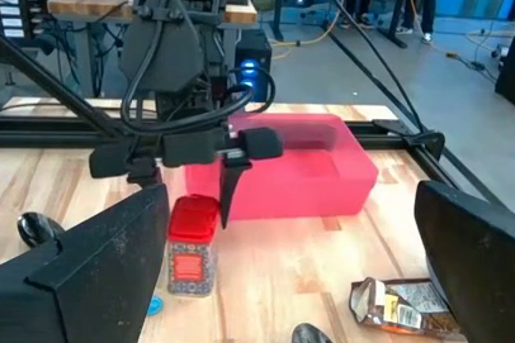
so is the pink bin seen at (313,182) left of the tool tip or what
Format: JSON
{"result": false}
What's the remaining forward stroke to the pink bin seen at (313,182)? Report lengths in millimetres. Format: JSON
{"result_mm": 369}
